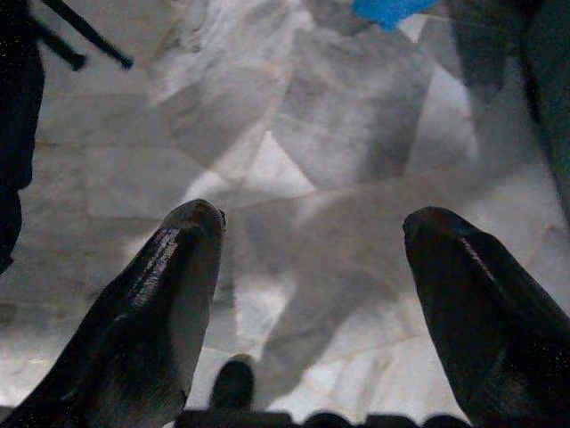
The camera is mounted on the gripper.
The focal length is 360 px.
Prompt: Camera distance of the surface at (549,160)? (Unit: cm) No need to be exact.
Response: 82 cm

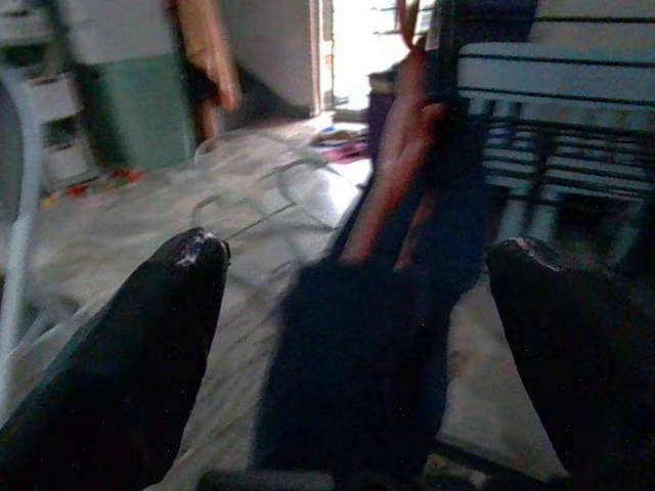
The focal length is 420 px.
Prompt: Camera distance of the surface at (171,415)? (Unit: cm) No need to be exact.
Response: 7 cm

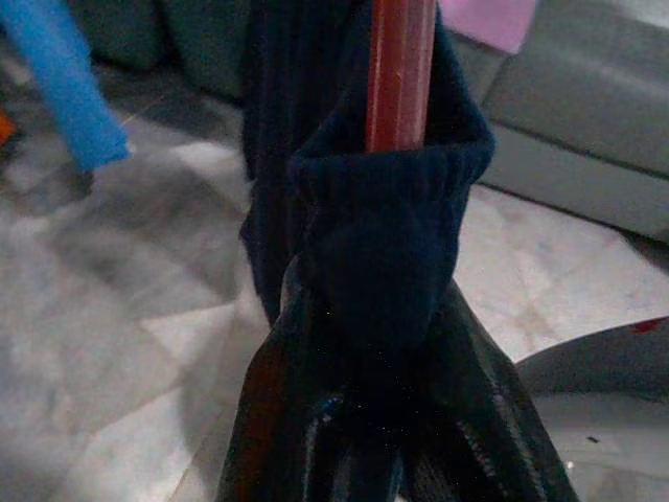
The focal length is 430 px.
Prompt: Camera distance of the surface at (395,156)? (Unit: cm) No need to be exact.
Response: 6 cm

